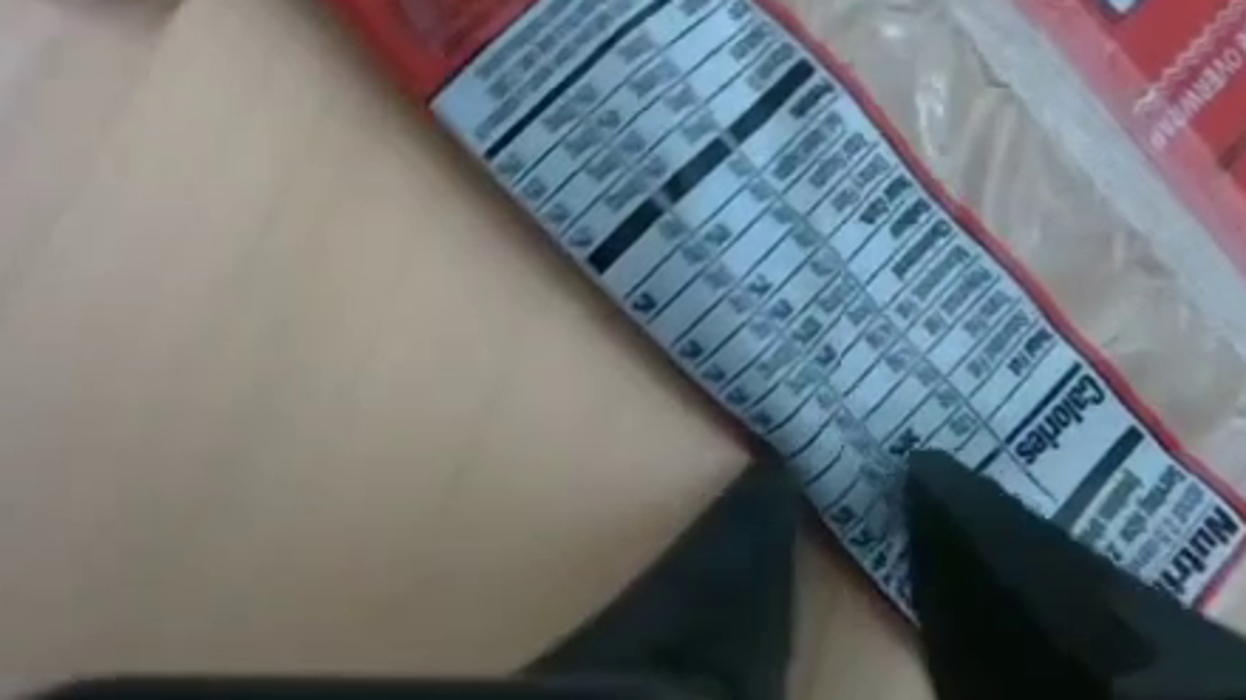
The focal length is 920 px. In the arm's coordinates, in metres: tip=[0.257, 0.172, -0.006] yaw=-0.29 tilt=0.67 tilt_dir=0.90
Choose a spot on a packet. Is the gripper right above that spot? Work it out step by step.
Packet: at (972, 279)
Spot straight below the gripper: (842, 486)
Offset right in the picture ≈ 0.011 m
Offset up in the picture ≈ 0.022 m
Picture right, in the arm's axes = (cos(yaw), sin(yaw)) = (cos(-0.29), sin(-0.29)) = (0.958, -0.286)
Picture up, in the arm's axes = (-sin(yaw), cos(yaw)) = (0.286, 0.958)
Move = offset right × picture right + offset up × picture up = 0.011 × (0.958, -0.286) + 0.022 × (0.286, 0.958) = (0.017, 0.018) m
New position = tip + move = (0.257, 0.172) + (0.017, 0.018) = (0.274, 0.190) m
Distance to move = √(0.017² + 0.018²) = 0.025 m
Lined up (within 0.02 m)? 0.025 ≥ 0.02, so no
